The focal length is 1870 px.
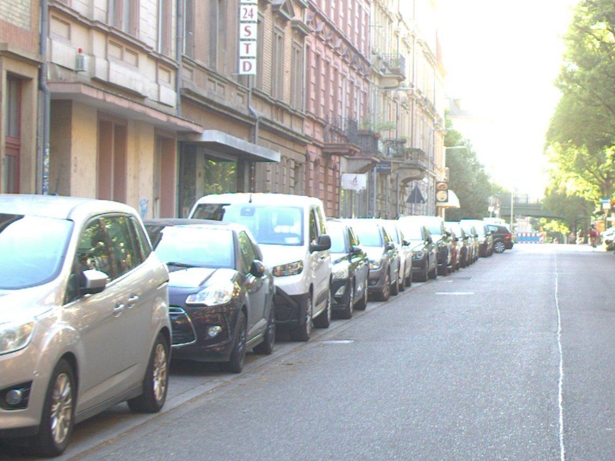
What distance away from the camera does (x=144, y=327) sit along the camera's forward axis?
44.0 feet

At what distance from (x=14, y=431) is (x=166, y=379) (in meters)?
3.16

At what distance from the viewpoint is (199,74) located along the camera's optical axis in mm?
42671

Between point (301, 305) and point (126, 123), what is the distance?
14551mm

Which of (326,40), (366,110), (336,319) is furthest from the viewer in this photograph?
(366,110)

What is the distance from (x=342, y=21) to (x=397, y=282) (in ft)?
116

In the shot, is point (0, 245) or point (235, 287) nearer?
point (0, 245)

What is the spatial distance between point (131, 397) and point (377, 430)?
5.90 ft

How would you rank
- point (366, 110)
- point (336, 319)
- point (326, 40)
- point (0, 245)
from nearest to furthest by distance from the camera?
point (0, 245) → point (336, 319) → point (326, 40) → point (366, 110)

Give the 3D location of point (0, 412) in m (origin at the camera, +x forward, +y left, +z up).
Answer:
(11.12, 1.81, -1.07)

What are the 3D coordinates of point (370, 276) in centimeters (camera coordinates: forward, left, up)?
(2827, -95, -70)

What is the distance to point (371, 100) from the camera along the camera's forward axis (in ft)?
256

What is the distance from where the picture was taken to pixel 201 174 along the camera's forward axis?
43.9m

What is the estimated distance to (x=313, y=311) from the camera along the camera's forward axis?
22521 millimetres

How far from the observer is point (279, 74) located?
5401cm

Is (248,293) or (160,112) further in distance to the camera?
(160,112)

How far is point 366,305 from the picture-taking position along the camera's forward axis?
28071mm

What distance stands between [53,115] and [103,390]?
18622mm

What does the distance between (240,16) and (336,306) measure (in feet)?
79.6

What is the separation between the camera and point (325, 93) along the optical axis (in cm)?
6443

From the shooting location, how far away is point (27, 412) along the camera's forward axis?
36.6 ft

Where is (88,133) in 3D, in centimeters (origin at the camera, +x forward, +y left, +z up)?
(3323, 386, 169)

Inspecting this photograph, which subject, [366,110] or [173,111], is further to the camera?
[366,110]
